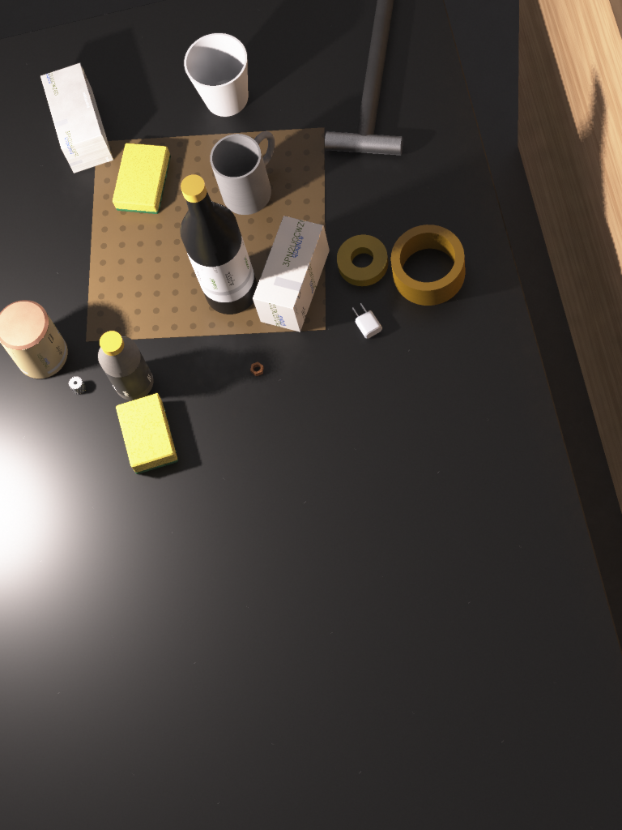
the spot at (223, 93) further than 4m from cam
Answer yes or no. No.
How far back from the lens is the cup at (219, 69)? 2.4m from the camera.
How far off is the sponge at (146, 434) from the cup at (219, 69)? approx 0.6m
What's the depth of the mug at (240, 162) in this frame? About 2.3m.
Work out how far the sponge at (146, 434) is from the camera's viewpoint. The depth is 2.2m.
